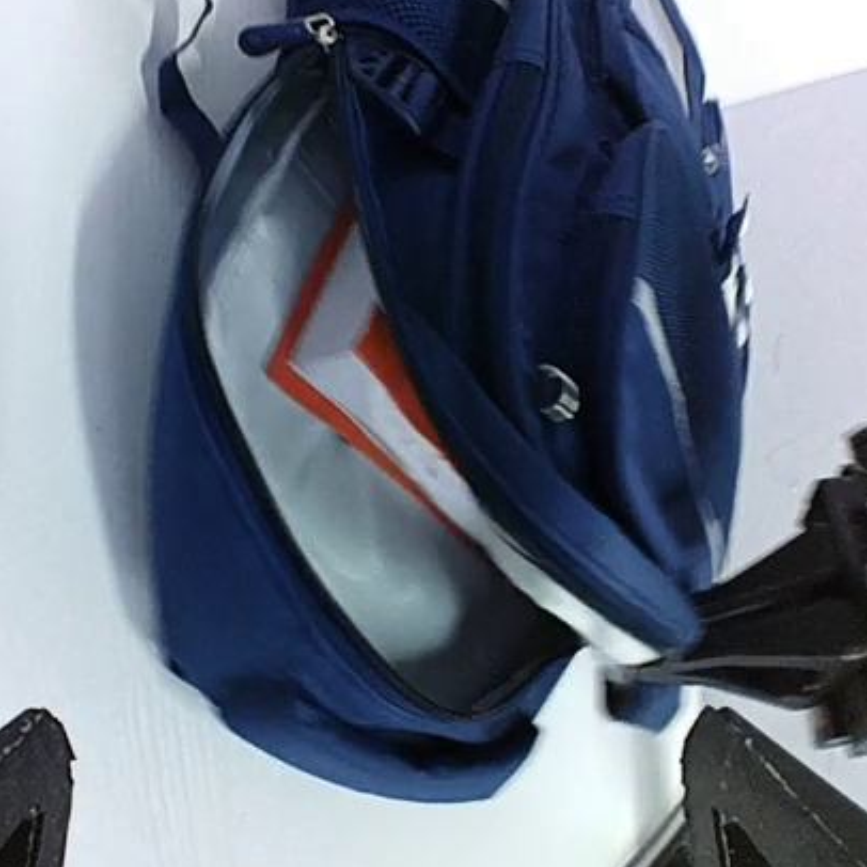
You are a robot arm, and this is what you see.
[INFO] L/R offset from the gripper to the bag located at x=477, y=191: Right by 27 mm
[INFO] up-down alignment to the bag, tool frame: Up by 48 mm
[INFO] tool tip to the bag along axis: 161 mm
